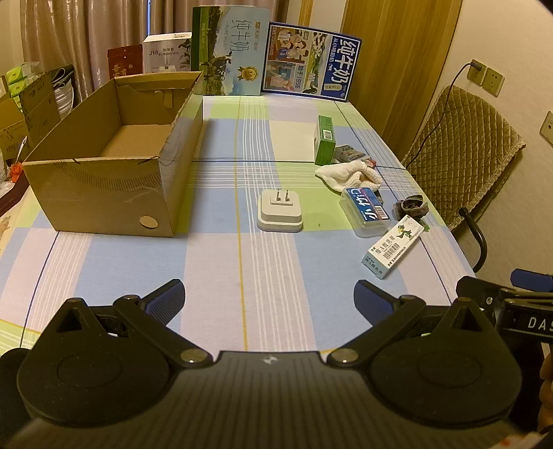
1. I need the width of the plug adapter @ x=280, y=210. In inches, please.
roughly 2.4 inches
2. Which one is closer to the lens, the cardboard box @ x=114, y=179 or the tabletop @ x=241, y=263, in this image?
the cardboard box
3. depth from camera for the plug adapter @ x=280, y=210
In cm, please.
roughly 35.3 centimeters
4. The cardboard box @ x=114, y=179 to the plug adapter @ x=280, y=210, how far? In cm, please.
roughly 21.7 centimeters
